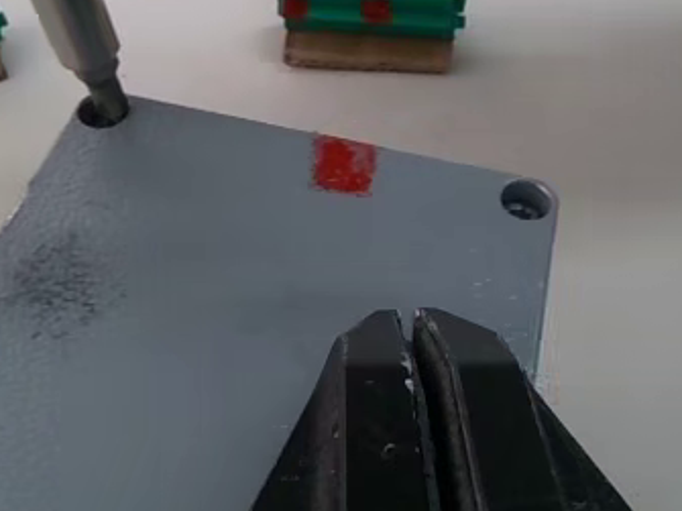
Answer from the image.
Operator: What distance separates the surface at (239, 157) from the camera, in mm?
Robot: Looks like 123 millimetres.
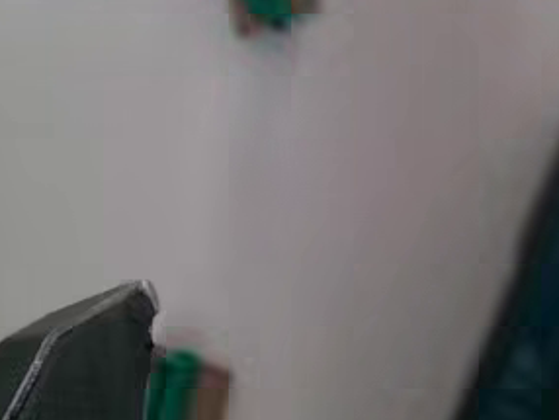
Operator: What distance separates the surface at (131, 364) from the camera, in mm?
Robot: Looks like 99 millimetres.
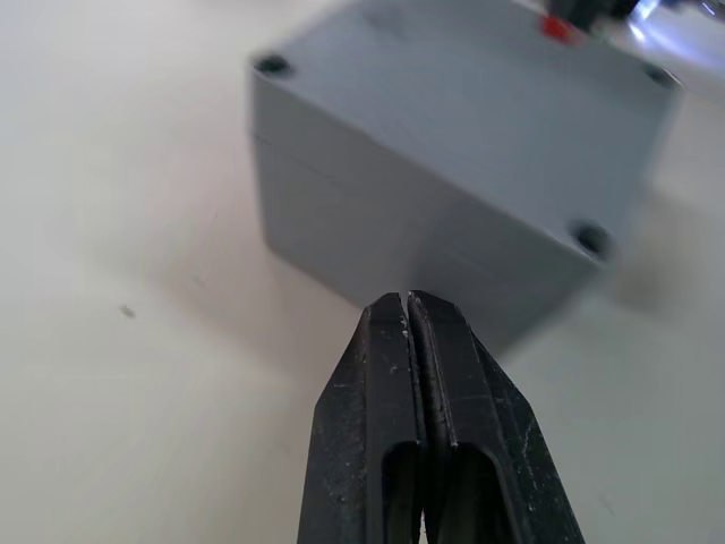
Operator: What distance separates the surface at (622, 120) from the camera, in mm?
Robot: Looks like 95 millimetres.
